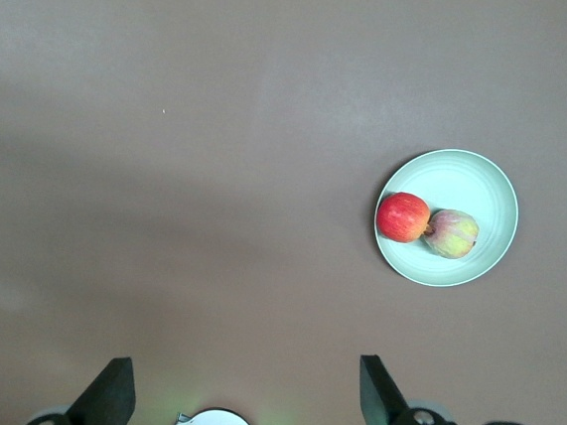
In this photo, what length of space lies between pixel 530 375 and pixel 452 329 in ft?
0.548

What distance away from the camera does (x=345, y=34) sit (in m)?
0.602

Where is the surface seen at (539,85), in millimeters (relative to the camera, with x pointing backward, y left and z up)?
(-601, -392, 194)

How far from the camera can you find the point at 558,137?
0.613 meters

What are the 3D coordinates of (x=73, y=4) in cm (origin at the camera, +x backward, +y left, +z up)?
(-61.2, 33.7, 33.4)

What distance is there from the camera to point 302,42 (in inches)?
23.90

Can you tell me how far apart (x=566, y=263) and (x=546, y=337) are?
5.29 inches

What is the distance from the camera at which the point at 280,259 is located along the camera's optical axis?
67.0 centimetres

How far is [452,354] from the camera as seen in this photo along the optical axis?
0.684 m

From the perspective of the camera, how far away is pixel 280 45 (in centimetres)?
61.0

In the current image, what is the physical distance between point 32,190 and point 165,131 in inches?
10.63

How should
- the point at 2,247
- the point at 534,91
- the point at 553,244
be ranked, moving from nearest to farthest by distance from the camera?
the point at 534,91, the point at 553,244, the point at 2,247

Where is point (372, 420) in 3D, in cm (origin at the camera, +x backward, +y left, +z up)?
(-12.8, -3.0, -7.1)

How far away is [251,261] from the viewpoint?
67.3 cm

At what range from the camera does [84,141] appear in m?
0.650

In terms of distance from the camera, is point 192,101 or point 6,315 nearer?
point 192,101

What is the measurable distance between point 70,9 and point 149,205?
337mm

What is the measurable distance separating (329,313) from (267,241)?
17.0 centimetres

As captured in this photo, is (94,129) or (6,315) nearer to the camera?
(94,129)

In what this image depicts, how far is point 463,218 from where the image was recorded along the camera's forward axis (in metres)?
0.582

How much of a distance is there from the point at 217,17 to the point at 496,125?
469 millimetres

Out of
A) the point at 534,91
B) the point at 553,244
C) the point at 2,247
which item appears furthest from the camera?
the point at 2,247

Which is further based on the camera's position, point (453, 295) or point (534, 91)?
point (453, 295)
